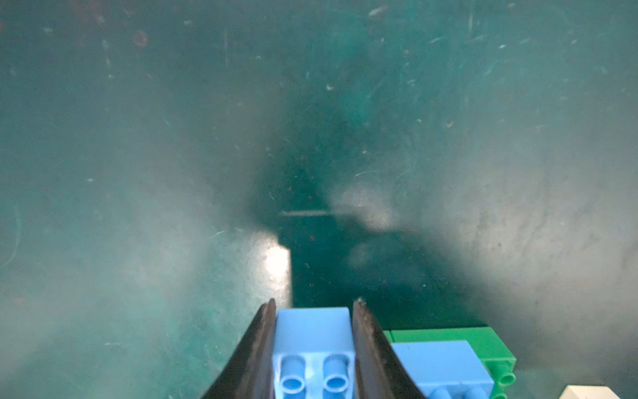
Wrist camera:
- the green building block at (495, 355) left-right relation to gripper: right
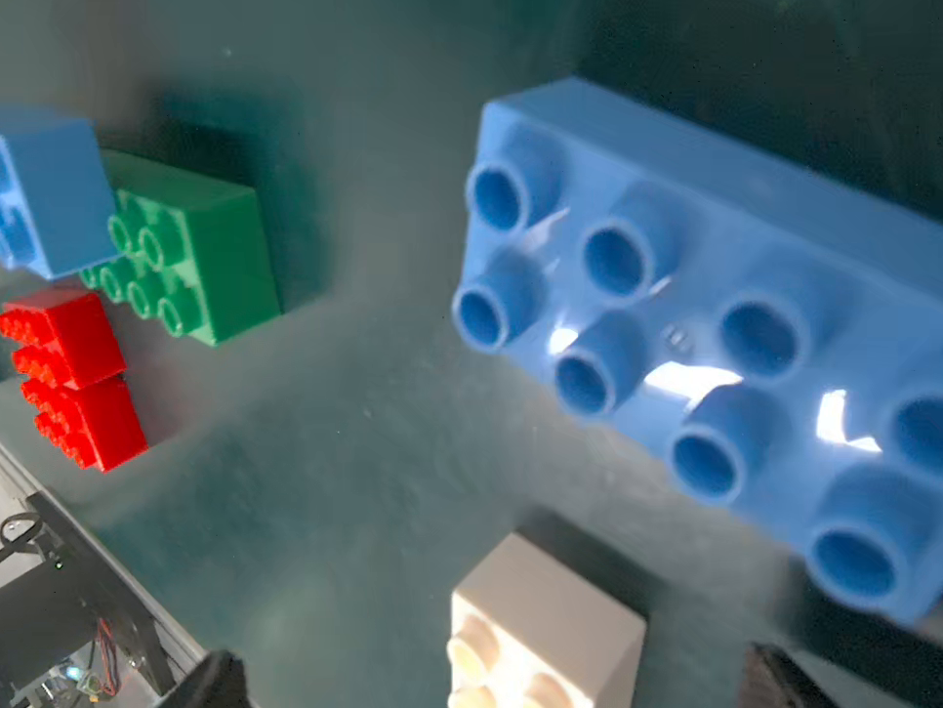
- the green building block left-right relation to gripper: left
